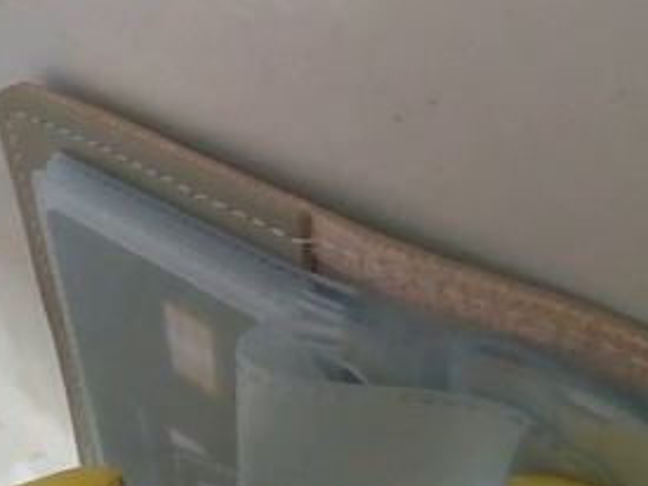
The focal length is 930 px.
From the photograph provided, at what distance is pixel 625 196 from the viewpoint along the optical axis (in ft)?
0.248

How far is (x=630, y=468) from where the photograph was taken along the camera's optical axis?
8.4 centimetres

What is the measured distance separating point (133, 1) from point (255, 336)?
0.042 metres

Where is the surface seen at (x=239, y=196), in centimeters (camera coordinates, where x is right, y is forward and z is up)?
(-1.0, 10.6, 0.5)

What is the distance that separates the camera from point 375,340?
93 millimetres

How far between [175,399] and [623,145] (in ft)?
0.236

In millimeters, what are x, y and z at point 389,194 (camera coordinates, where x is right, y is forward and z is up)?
(7, 93, 5)

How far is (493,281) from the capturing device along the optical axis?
0.088 m

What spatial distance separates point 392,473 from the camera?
0.096 m

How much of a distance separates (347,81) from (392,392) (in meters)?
0.030

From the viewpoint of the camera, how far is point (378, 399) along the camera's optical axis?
92 mm

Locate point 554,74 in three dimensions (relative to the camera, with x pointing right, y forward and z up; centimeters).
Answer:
(1.9, 7.5, 1.4)

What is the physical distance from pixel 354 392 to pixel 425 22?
1.43 inches

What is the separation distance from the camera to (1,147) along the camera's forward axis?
14.6cm

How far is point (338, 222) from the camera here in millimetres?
98

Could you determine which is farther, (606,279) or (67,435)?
(67,435)

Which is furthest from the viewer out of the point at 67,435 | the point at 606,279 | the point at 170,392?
the point at 67,435

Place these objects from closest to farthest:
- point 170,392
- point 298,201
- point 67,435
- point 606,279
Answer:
point 606,279 → point 298,201 → point 170,392 → point 67,435

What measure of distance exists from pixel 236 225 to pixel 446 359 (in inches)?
1.19

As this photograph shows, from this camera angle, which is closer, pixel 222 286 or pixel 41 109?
pixel 222 286

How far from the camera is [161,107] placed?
11.3 centimetres

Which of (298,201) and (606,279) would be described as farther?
(298,201)

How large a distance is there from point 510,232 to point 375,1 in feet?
0.080
